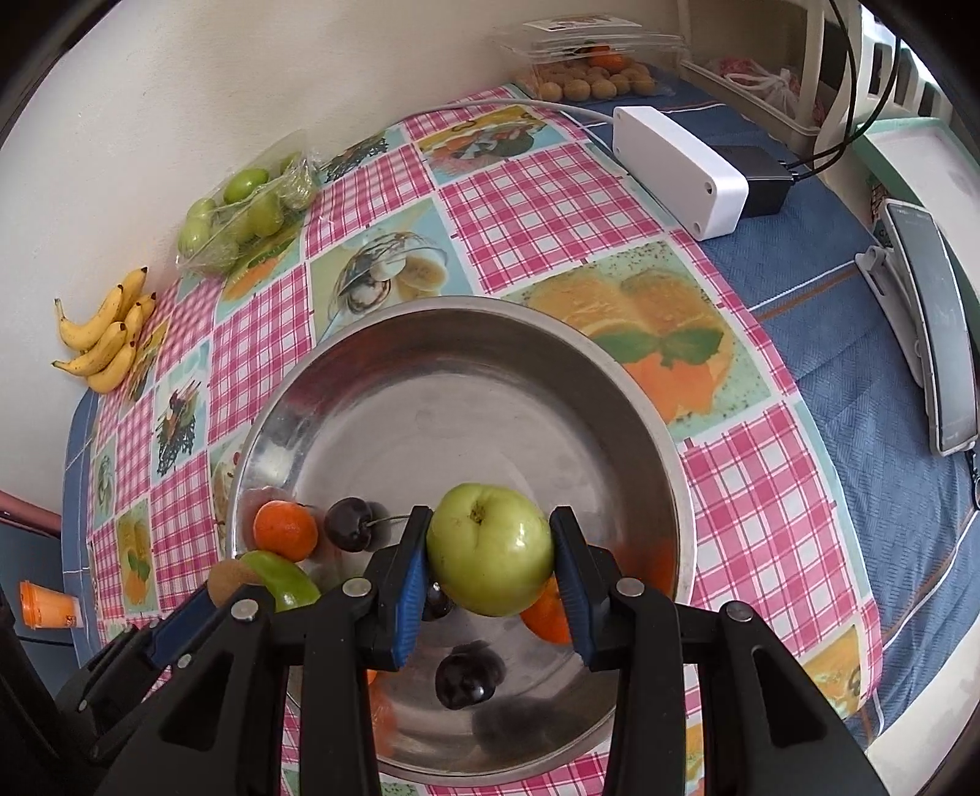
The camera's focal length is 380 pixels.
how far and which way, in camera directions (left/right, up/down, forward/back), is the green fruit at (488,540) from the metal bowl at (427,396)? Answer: 0.033 meters to the right, 0.044 meters down, 0.110 meters back
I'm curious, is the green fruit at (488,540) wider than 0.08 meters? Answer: No
